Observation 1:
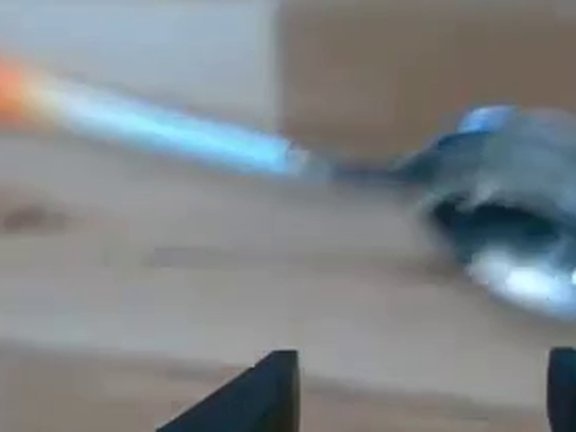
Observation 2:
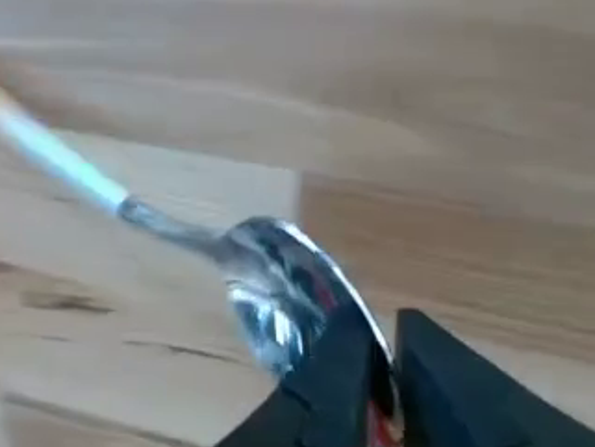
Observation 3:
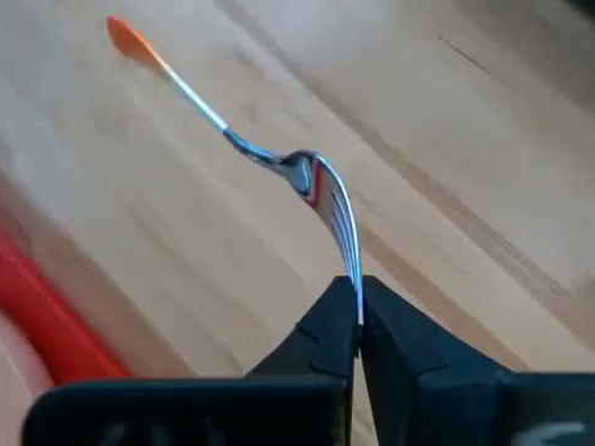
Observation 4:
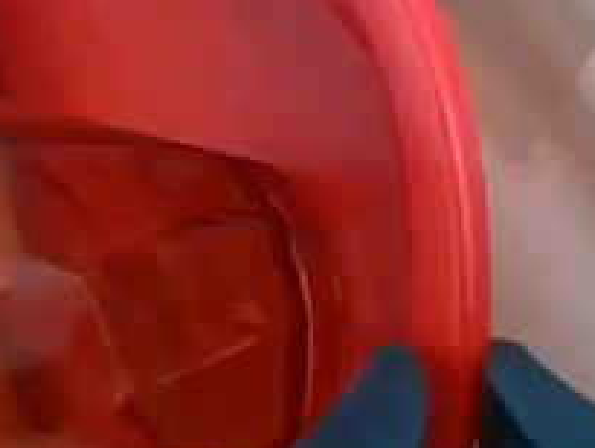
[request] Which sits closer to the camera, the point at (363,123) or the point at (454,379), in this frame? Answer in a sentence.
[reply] It looks like the point at (454,379) is nearer.
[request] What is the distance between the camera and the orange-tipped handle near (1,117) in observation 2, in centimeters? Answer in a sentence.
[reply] The orange-tipped handle near (1,117) in observation 2 sits about 16.7 cm away.
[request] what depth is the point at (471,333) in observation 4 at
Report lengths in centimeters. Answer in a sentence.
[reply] Its depth is about 10.0 cm.
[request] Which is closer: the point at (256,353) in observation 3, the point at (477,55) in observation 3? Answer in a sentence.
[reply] The point at (477,55) in observation 3 is closest.
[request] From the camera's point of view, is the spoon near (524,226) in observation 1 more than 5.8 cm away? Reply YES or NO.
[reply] YES
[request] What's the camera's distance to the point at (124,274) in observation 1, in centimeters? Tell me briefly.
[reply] Roughly 16.9 cm.
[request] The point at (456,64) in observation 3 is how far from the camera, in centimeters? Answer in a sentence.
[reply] Its depth is about 17.6 cm.
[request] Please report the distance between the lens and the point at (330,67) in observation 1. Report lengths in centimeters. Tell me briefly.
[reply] Approximately 12.7 cm.
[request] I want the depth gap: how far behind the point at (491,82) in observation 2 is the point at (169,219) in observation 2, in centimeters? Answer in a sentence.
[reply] That's about 3.9 cm.
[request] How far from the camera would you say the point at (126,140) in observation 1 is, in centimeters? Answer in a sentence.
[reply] It's about 15.0 cm away.
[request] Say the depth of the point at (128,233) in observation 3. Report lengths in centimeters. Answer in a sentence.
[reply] It's roughly 30.9 cm from the lens.
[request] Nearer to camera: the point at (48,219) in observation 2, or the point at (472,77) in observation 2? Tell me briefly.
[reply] Going with the point at (472,77) in observation 2.
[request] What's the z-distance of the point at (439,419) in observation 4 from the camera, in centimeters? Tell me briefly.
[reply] Roughly 10.2 cm from the viewpoint.
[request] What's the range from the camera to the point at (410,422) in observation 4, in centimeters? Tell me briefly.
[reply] Close to 8.2 cm.
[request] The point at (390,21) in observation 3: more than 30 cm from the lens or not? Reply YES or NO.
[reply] NO
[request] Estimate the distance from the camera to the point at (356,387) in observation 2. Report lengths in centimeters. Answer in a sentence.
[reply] Its depth is about 7.4 cm.
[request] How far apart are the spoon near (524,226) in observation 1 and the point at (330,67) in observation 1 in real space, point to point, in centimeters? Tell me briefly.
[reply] approx 4.6 cm
